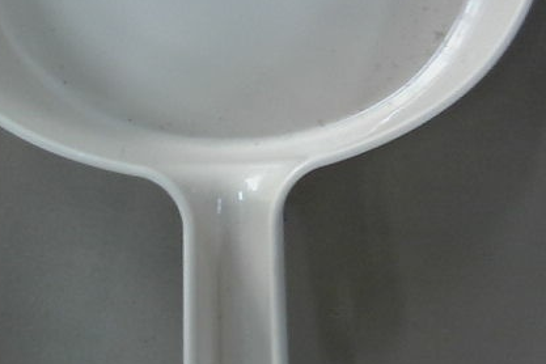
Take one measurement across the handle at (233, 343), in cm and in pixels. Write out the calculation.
Actual size ≈ 3.7 cm
Endpoints: (184, 344), (286, 342)
Size in pixels = sqrt((286 - 184)^2 + (344 - 342)^2) = 102 px
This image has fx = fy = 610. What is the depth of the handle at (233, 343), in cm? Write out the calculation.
Distance = focal length * actual size / size in pixels = 610 * 3.7 / 102 = 22.1 cm
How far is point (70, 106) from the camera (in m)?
0.260
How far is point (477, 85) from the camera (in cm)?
27.2
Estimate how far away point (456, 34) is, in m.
0.261
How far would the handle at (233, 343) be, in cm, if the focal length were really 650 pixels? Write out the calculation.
Distance = focal length * actual size / size in pixels = 650 * 3.7 / 102 = 23.6 cm
